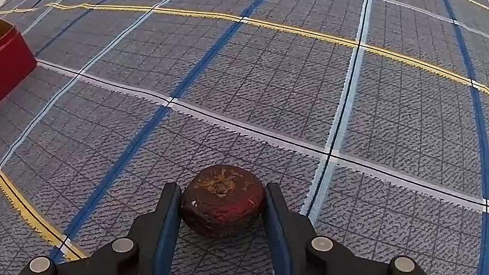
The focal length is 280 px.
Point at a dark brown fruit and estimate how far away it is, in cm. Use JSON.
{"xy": [223, 199], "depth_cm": 10.2}
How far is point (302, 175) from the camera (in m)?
0.14
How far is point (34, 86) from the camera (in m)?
0.23
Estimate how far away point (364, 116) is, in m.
0.15
